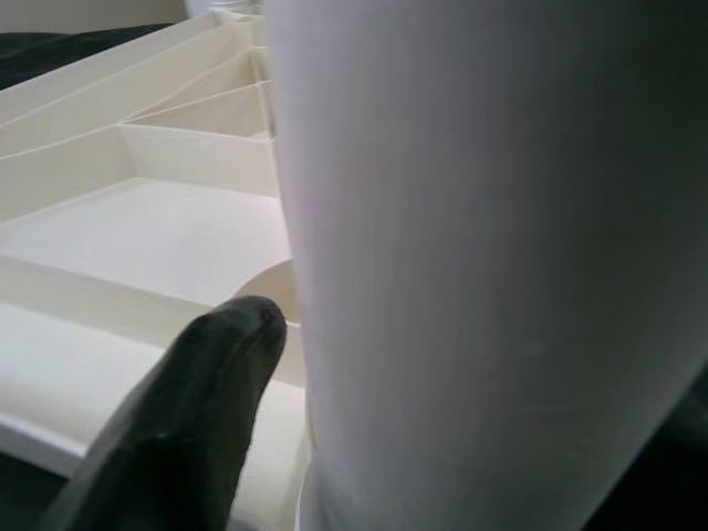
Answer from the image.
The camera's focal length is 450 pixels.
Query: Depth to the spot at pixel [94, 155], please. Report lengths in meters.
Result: 0.259 m
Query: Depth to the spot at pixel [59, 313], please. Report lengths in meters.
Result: 0.177 m
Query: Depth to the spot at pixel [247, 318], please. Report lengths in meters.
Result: 0.081 m
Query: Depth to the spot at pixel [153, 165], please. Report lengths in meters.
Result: 0.265 m
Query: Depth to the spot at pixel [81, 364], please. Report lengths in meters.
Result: 0.158 m
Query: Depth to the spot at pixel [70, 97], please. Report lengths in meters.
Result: 0.304 m
